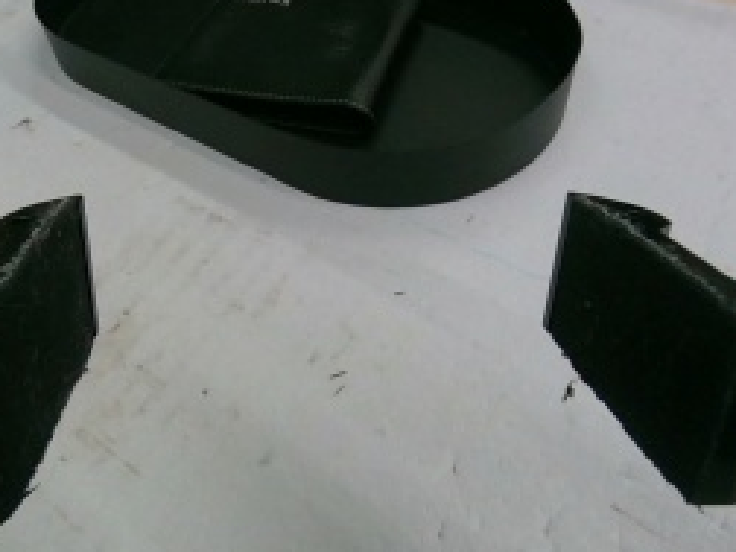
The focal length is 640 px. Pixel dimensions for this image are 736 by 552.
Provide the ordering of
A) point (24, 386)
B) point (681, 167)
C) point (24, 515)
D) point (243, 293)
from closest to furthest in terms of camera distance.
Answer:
1. point (24, 386)
2. point (24, 515)
3. point (243, 293)
4. point (681, 167)

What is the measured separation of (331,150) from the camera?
24.0cm

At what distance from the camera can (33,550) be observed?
0.17 meters

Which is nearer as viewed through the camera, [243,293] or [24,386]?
[24,386]

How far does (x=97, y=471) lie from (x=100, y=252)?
93 mm

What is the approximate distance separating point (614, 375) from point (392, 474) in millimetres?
102

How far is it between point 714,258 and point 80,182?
25.2 centimetres

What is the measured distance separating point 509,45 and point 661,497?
0.21 m

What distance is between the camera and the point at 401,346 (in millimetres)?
217

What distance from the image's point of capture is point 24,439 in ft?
0.26

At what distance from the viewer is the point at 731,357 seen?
0.08 meters

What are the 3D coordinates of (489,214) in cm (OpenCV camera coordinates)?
(4.5, -2.4, 25.5)

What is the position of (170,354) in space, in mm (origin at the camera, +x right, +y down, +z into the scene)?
(-69, 28, 215)

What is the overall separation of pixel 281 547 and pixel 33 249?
0.12 meters

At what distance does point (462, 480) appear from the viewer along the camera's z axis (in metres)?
0.19

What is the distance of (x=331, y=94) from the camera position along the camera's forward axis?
0.902 feet

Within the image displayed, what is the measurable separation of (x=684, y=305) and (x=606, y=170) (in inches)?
7.62

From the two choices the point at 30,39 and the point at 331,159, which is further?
the point at 30,39

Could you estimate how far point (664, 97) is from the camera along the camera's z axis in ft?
0.97

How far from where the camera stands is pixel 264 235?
249 mm

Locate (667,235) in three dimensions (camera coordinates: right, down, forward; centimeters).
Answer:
(4.3, -0.6, 10.1)

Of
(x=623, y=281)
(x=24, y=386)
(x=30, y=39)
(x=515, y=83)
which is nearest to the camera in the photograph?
(x=24, y=386)

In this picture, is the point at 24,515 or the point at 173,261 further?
the point at 173,261
